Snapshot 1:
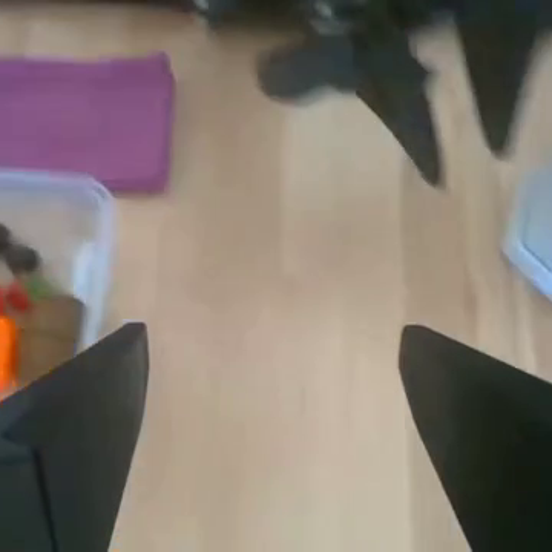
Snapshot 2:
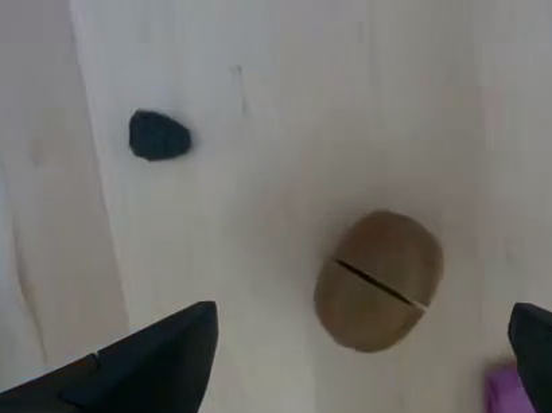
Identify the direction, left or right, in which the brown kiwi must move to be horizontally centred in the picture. Left
